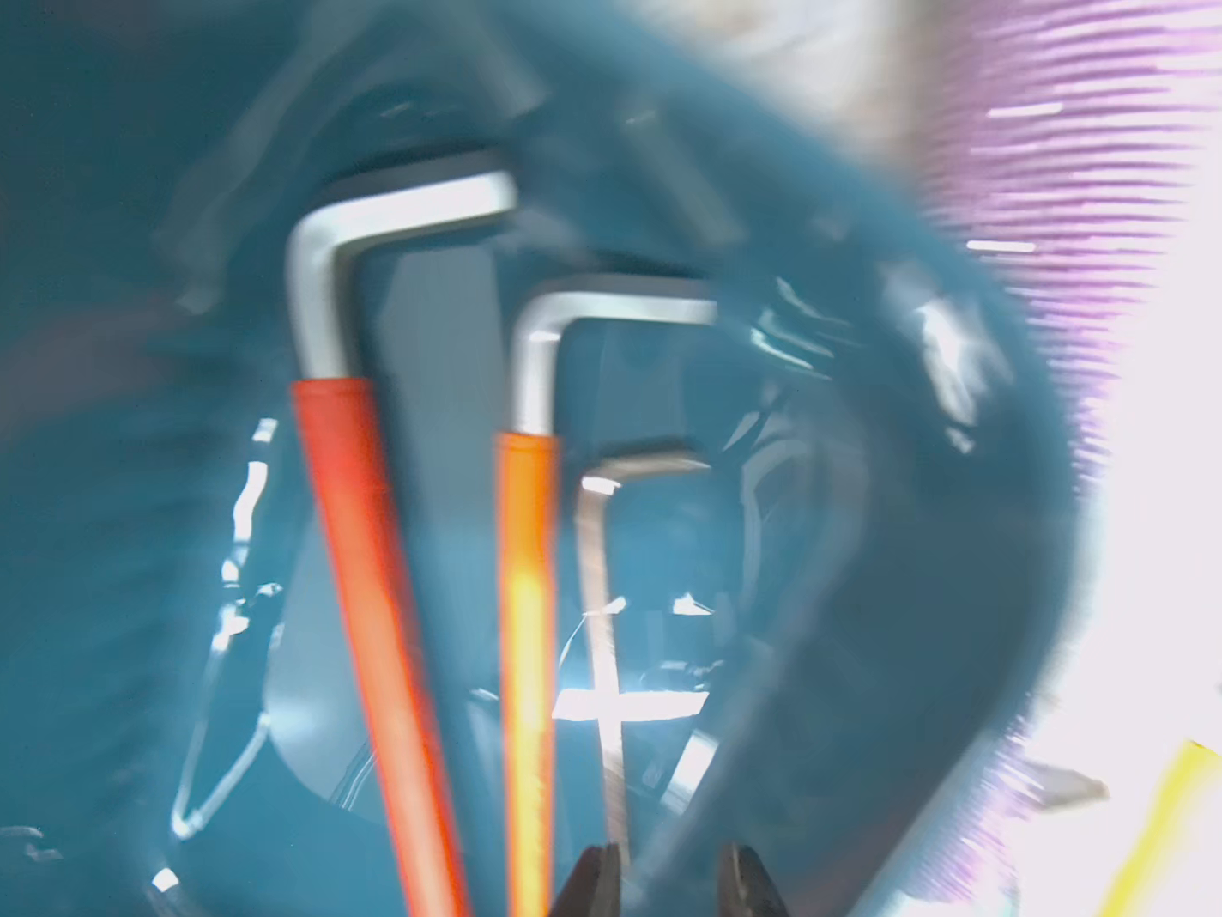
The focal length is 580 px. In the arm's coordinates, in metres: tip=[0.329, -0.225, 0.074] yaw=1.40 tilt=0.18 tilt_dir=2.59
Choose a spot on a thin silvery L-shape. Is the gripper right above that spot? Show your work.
Thin silvery L-shape: at (597, 571)
Going straight down, the gripper lands at: (665, 659)
Offset right in the picture: about -0.016 m
Offset up in the picture: about 0.024 m
Picture right, in the arm's axes = (cos(yaw), sin(yaw)) = (cos(1.40), sin(1.40)) = (0.170, 0.985)
Picture up, in the arm's axes = (-sin(yaw), cos(yaw)) = (-0.985, 0.170)
Move = offset right * picture right + offset up * picture up = -0.016 * (0.170, 0.985) + 0.024 * (-0.985, 0.170) = (-0.026, -0.012) m
Target = tip + move = (0.329, -0.225) + (-0.026, -0.012) = (0.303, -0.237) m
Distance to move = sqrt((-0.026)^2 + (-0.012)^2) = 0.029 m
Lined up (within 0.02 m)? 0.029 >= 0.02, so no
